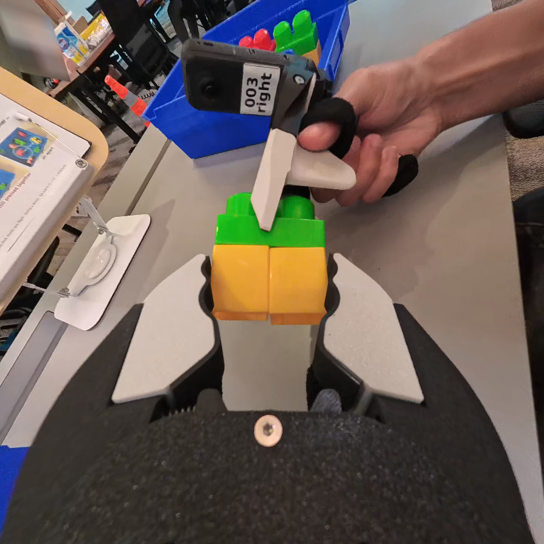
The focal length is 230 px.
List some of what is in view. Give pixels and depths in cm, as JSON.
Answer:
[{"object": "green block", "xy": [282, 232], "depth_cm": 13.1}, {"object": "grey table", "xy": [412, 265], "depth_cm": 19.6}, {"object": "white stand", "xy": [100, 271], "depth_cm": 41.0}, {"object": "blue bin", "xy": [223, 123], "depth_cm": 35.5}]

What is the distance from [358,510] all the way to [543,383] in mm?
268

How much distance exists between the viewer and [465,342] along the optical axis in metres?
0.159

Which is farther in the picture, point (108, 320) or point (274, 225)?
point (108, 320)

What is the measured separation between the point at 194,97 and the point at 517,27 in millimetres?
237

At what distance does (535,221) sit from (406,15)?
1.182 feet

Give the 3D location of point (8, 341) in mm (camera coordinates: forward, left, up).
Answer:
(1545, 1786, -471)

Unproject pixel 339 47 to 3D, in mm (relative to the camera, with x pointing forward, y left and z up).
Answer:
(333, -99, 327)

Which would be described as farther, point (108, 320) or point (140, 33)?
point (140, 33)

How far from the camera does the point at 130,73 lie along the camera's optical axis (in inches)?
90.49

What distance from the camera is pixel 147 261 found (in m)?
0.378

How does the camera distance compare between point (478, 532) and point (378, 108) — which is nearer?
point (478, 532)

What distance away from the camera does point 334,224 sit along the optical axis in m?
0.247

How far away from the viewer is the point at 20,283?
0.914ft

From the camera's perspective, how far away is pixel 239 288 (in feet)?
0.391

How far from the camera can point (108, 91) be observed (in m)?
3.502

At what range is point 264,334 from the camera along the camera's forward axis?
9.03 inches

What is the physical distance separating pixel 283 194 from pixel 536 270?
0.822 feet
